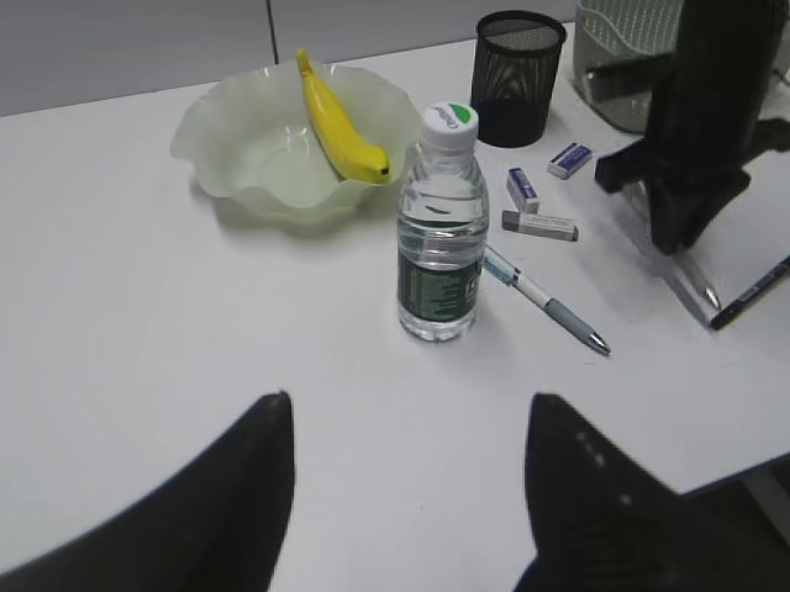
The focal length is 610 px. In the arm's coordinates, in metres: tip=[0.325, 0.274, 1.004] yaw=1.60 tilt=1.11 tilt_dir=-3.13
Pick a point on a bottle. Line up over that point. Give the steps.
Bottle: pixel (442, 216)
Going straight down, the gripper lands: below the image
Gap right in the image ~ 0.027 m
Gap up in the image ~ 0.207 m
Image right, in the arm's axes = (cos(yaw), sin(yaw)) = (cos(1.60), sin(1.60)) = (-0.029, 1.000)
Image up, in the arm's axes = (-sin(yaw), cos(yaw)) = (-1.000, -0.029)
Move = gap right * image right + gap up * image up = 0.027 * (-0.029, 1.000) + 0.207 * (-1.000, -0.029) = (-0.208, 0.021) m
Goal = tip + move = (0.325, 0.274) + (-0.208, 0.021) = (0.117, 0.295) m
Distance to move = sqrt((-0.208)**2 + 0.021**2) = 0.209 m
Lined up before moving (within 0.02 m)? 0.209 >= 0.02, so no
